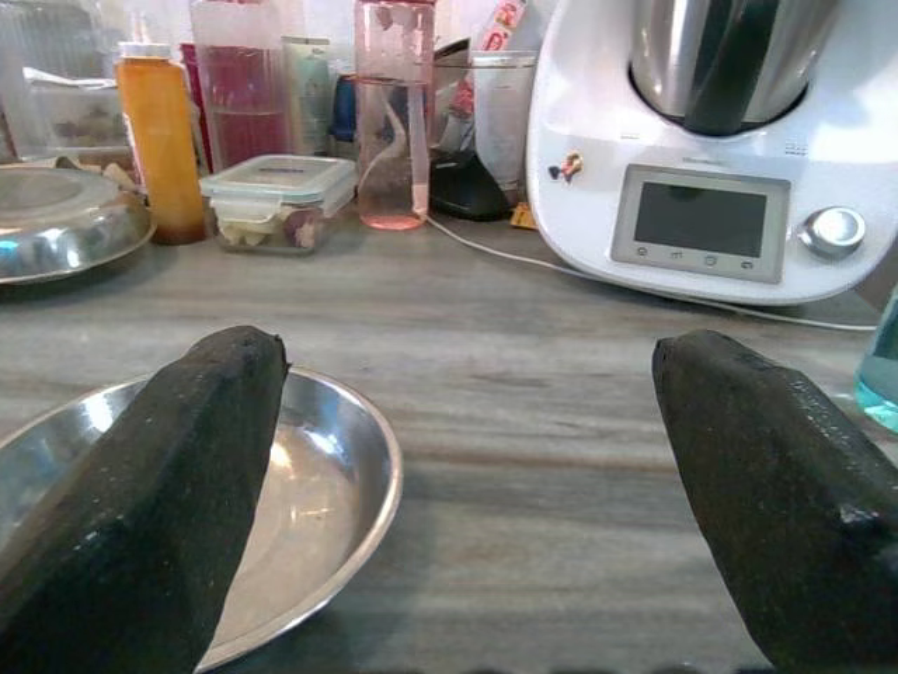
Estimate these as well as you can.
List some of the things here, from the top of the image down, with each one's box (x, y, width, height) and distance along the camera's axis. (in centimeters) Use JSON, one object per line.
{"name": "pink transparent bottle", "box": [355, 0, 80, 230], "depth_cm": 50.1}
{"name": "pink transparent bottle", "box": [191, 0, 99, 171], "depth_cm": 55.2}
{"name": "large clear plastic container", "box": [0, 0, 129, 160], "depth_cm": 62.0}
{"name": "white kitchen food processor", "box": [528, 0, 370, 305], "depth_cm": 43.6}
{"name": "white tube", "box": [471, 52, 65, 146], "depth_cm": 59.1}
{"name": "black plastic object", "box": [429, 150, 82, 70], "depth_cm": 59.3}
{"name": "clear plastic food container", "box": [201, 154, 155, 100], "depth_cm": 45.0}
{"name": "shiny metal bowl", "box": [0, 167, 154, 117], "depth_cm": 39.0}
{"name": "teal transparent bottle", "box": [855, 289, 43, 143], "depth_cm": 31.0}
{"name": "black plastic object", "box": [0, 327, 288, 347], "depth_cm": 5.5}
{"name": "black plastic object", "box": [652, 331, 246, 343], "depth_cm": 6.4}
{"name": "shiny metal bowl", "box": [0, 368, 403, 303], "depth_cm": 22.9}

